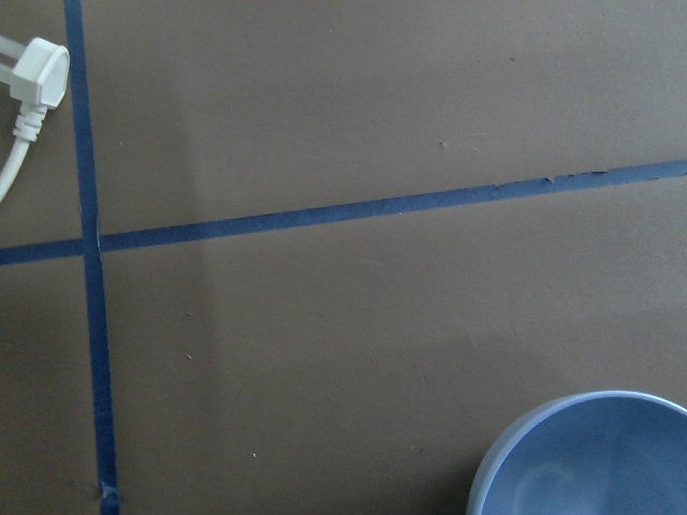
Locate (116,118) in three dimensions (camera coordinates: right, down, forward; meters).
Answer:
(-0.132, -0.083, 0.290)

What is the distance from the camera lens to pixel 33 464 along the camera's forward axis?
26.1 centimetres

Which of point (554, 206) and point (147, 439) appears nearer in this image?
point (147, 439)

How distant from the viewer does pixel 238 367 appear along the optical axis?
27.4 cm

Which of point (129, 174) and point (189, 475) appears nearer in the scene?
point (189, 475)

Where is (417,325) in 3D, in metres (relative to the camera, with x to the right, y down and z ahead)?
(0.041, 0.037, 0.281)

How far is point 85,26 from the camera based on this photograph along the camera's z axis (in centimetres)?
29.6

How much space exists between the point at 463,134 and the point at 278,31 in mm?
127

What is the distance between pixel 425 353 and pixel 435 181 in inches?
3.92

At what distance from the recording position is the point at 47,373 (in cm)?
26.8

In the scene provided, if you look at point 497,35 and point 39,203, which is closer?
point 39,203

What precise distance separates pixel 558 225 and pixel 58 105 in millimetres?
300

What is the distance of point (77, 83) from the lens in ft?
0.955

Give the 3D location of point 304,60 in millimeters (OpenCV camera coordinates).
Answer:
(-24, -120, 300)

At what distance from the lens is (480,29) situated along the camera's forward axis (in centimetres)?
30.8

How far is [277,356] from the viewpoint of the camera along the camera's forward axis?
27.5 centimetres

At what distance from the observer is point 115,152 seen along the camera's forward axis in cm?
28.7

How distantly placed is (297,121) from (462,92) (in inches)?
3.96

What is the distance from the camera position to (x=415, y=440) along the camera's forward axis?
0.272 metres

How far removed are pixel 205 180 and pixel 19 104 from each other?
0.116 meters

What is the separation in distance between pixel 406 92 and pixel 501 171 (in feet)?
0.242
